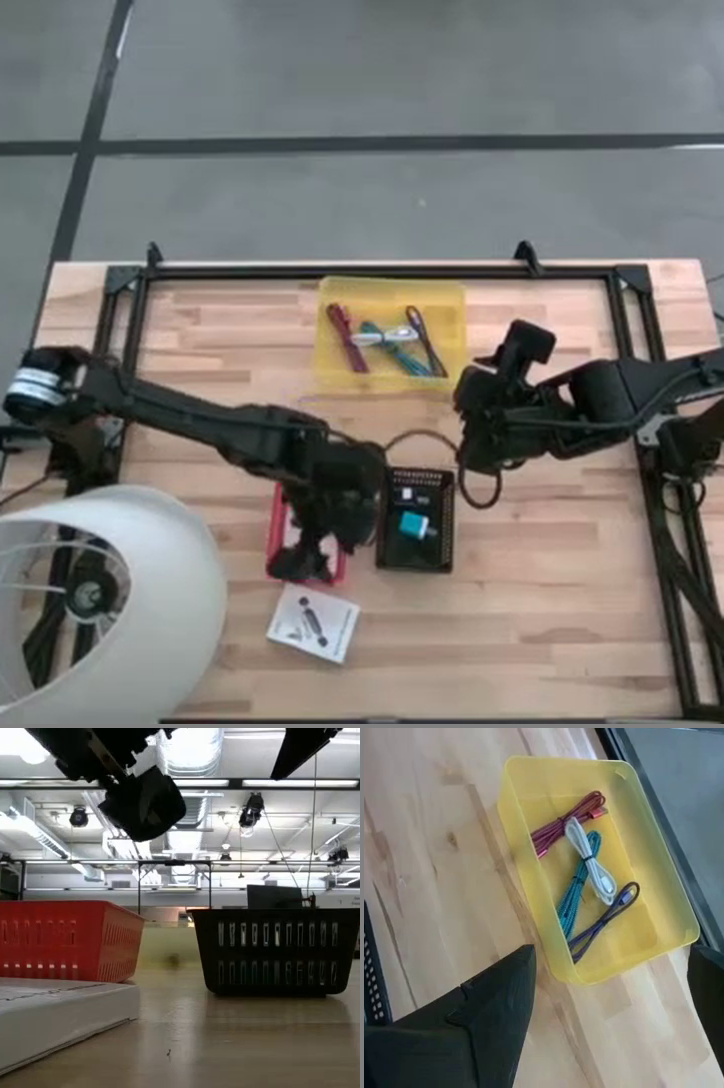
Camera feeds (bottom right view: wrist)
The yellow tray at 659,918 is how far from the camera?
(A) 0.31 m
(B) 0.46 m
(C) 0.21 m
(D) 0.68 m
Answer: (B)
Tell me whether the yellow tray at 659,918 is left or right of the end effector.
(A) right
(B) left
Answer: (A)
